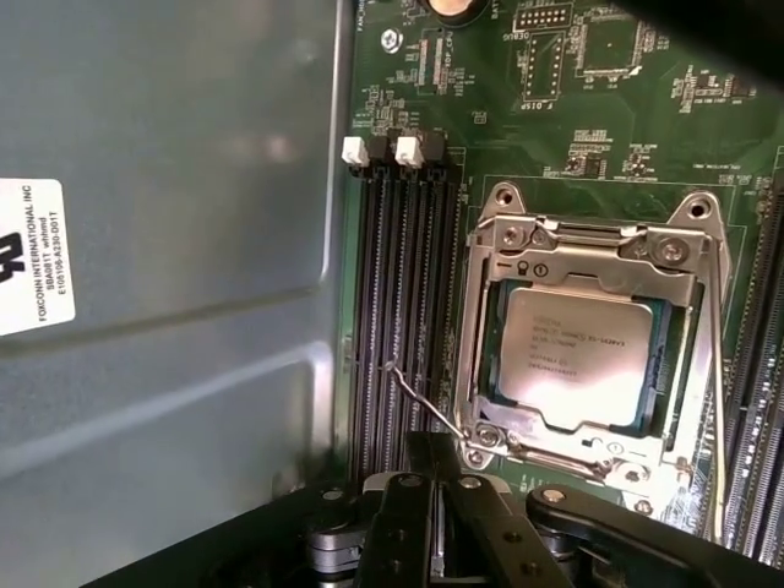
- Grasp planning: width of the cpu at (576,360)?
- 4.3 cm
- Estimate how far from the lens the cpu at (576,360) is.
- 14.9 cm
